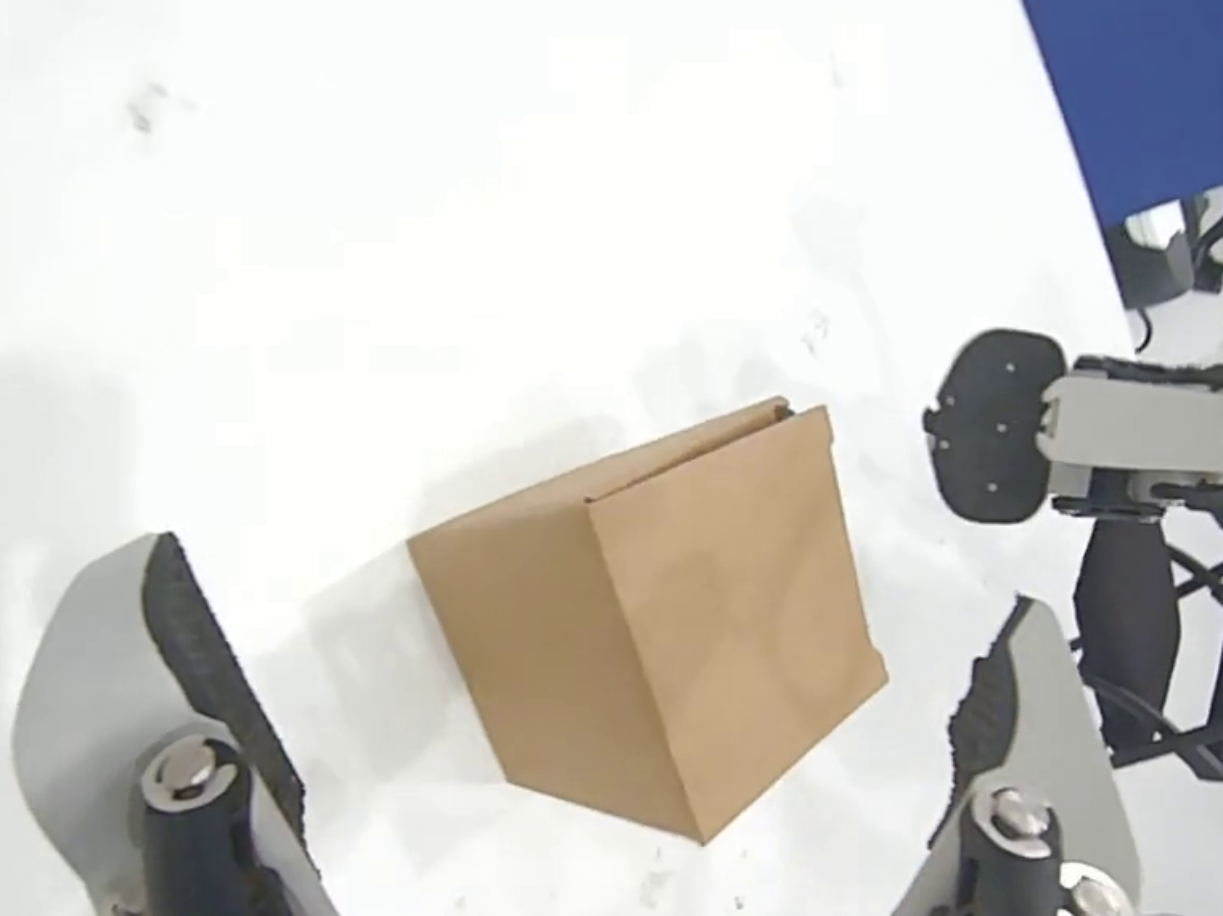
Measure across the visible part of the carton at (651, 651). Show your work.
Real size ≈ 11.3 cm
Opposite edges: (479, 717), (856, 575)
Apparent size = √((856 − 479)² + (717 − 575)²) = 403 px
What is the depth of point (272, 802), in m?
0.081
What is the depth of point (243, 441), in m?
0.187
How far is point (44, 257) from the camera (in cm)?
16.1
